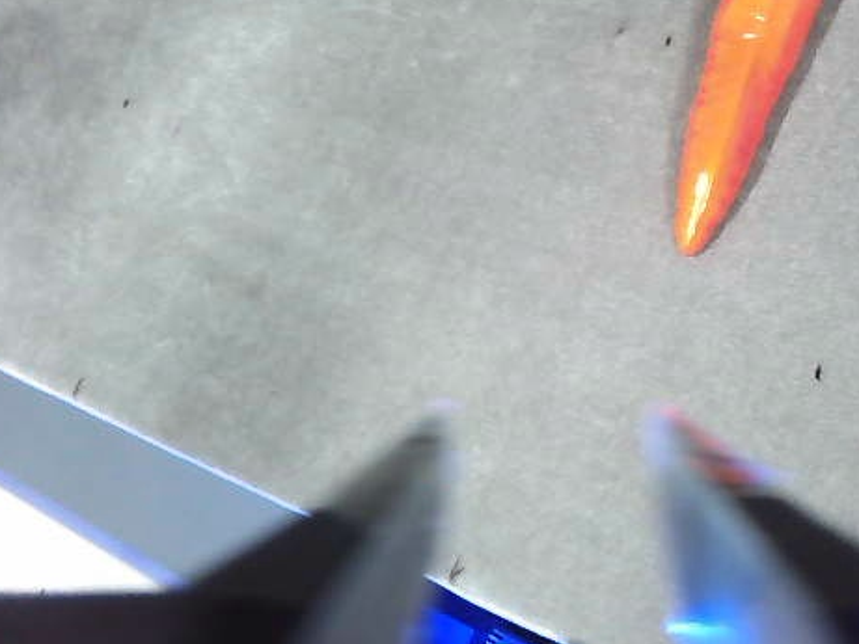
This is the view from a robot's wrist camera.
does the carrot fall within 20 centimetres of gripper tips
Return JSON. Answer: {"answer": false}
